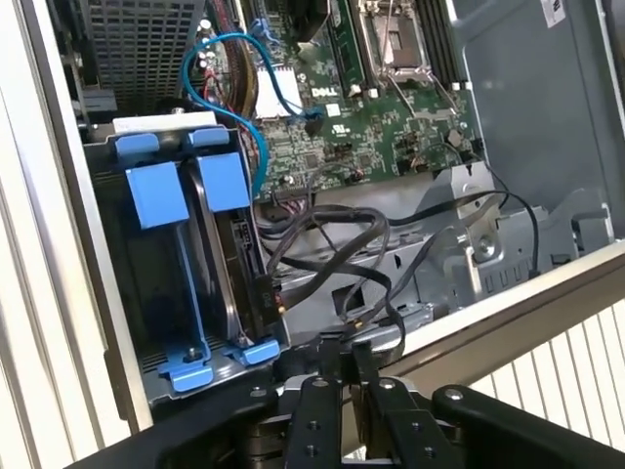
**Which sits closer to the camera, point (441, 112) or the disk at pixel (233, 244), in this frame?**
the disk at pixel (233, 244)

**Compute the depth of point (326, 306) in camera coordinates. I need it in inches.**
10.3 in

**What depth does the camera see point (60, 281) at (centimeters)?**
28.8 cm

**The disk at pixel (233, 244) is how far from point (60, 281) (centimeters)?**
18.5 cm

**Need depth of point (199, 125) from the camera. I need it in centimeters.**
17.8 cm

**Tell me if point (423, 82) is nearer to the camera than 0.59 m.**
yep

